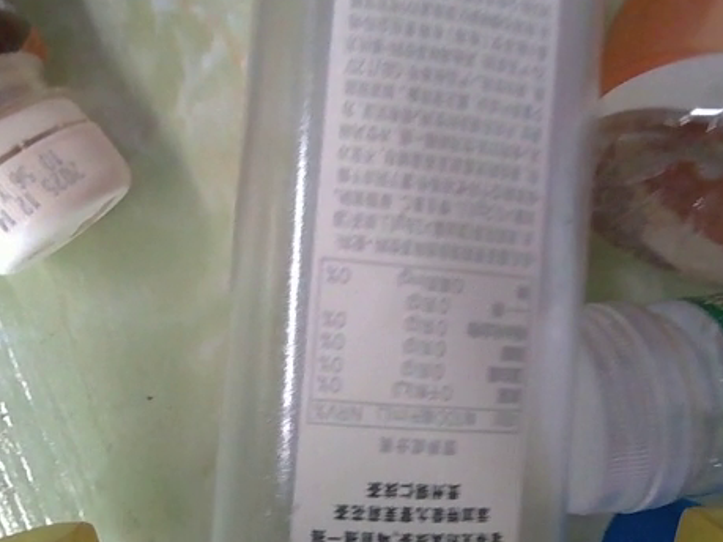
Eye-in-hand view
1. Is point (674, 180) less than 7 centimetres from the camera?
nope
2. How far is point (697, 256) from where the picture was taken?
Close to 11.9 centimetres.
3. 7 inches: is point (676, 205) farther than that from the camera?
nope
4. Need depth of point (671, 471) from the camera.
Looks like 10.6 centimetres.
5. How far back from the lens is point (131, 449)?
The camera is 13.1 centimetres from point (131, 449).
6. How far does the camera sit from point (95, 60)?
Estimated at 13.4 centimetres.
